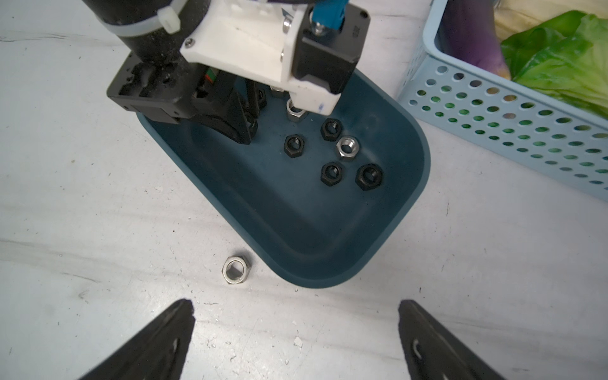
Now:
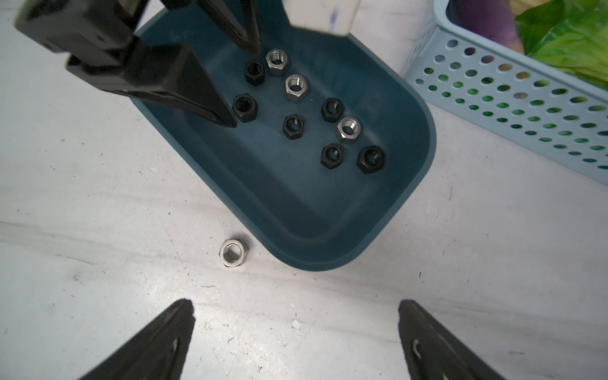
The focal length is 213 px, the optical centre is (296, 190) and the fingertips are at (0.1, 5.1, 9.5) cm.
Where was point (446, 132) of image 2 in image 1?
[441, 149]
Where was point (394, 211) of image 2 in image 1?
[392, 227]
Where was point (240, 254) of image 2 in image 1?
[242, 271]
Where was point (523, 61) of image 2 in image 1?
[509, 86]
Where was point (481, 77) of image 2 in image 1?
[471, 99]
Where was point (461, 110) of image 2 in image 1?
[454, 129]
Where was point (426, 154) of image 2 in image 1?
[421, 172]
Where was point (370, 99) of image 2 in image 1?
[367, 120]
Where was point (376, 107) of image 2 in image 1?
[374, 127]
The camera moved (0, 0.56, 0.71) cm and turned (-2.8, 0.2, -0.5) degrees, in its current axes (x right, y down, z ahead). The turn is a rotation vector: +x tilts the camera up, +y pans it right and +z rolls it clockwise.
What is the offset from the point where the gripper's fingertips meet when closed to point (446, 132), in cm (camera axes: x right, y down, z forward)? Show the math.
Same point in image 1: (441, 149)
Lens distortion: small
With the camera's turn undone = (441, 149) rotated by (2.8, -0.2, 0.5) degrees = (442, 139)
Parallax in y = 139 - 132 = 7 px, too small to triangulate
Depth by eye ≈ 23.8 cm
Right of the camera ≈ 16.9 cm
Down from the camera ≈ -6.1 cm
From the fingertips = (right, down, depth) - fingertips = (16.9, -6.1, 23.8) - (0.1, 5.1, 9.5) = (16.8, -11.2, 14.3) cm
Is that point where the fingertips would close? no
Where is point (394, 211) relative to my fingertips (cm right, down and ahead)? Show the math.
Same point in image 1: (392, 227)
Lens distortion: small
With the camera's turn undone = (392, 227) rotated by (2.8, -0.2, 0.5) degrees = (390, 217)
Parallax in y = 217 - 211 = 6 px, too small to triangulate
Depth by eye ≈ 15.3 cm
Right of the camera = (x - centre x) · depth / focal length = (394 - 296) · 15.3 / 213 = 7.0 cm
Down from the camera = (y - centre y) · depth / focal length = (211 - 190) · 15.3 / 213 = 1.5 cm
From the fingertips = (right, down, depth) - fingertips = (7.0, 1.5, 15.3) - (0.1, 5.1, 9.5) = (6.9, -3.6, 5.8) cm
Is that point where the fingertips would close? no
